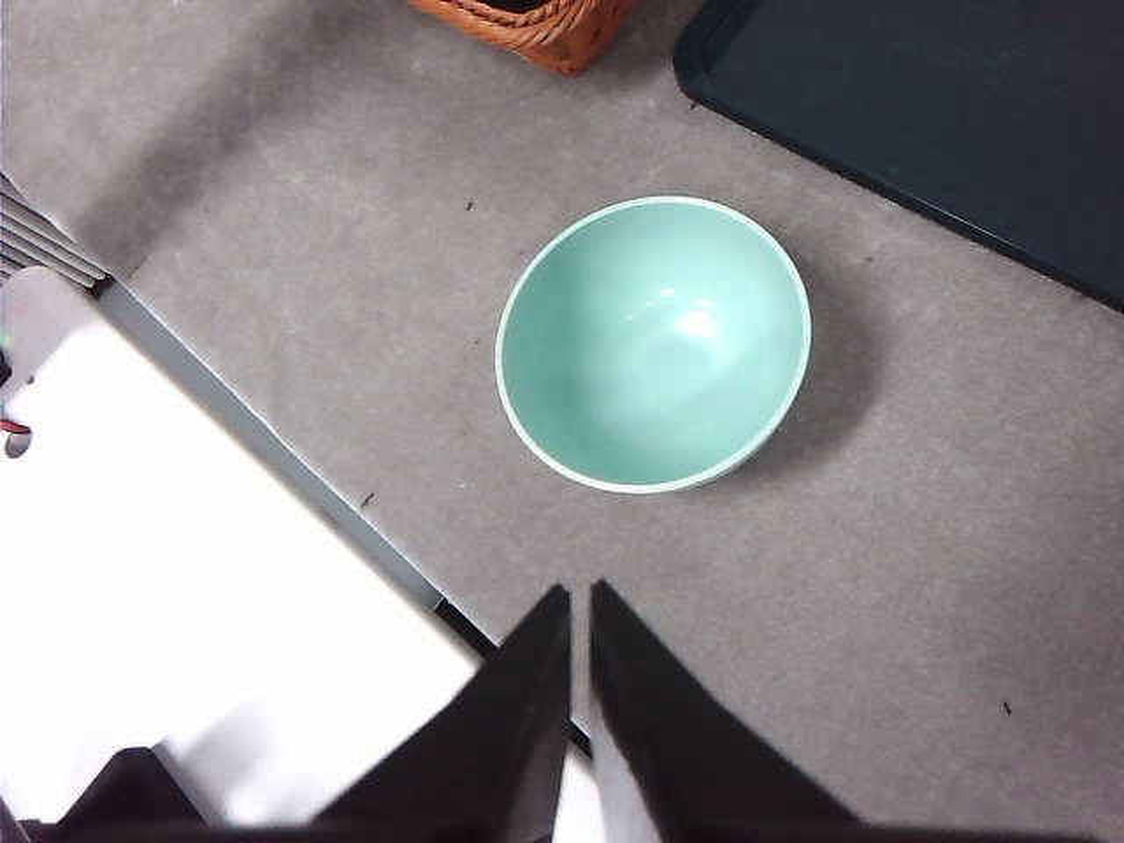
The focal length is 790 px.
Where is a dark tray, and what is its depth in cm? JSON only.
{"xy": [973, 109], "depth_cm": 34.1}
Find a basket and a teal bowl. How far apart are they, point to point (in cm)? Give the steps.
Basket: at (559, 36), depth ≈ 35.7 cm
Teal bowl: at (654, 343), depth ≈ 35.4 cm
Gap across the image ≈ 14.5 cm
Depth gap = 35.7 - 35.4 = 0.3 cm
Total distance = sqrt(gap across the image^2 + depth gap^2) = sqrt(14.5^2 + 0.3^2) = 14.5 cm
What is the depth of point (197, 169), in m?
0.480
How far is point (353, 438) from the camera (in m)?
0.388
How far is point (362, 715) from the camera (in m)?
0.341
